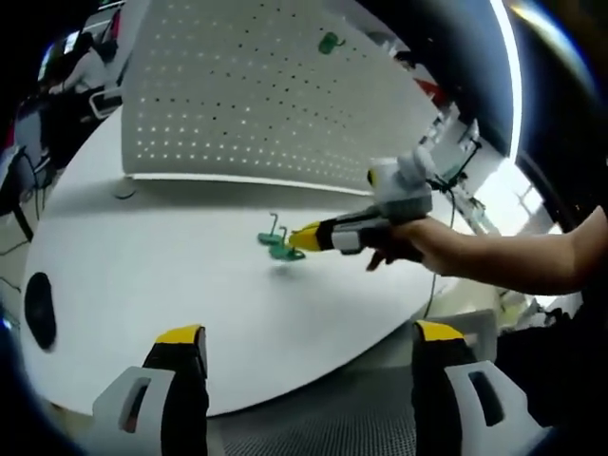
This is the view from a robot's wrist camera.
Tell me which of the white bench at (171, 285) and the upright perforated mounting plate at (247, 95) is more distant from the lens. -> The upright perforated mounting plate
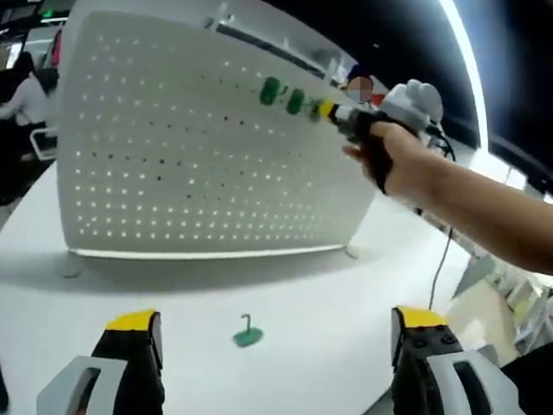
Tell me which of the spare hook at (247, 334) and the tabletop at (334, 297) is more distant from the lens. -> The tabletop
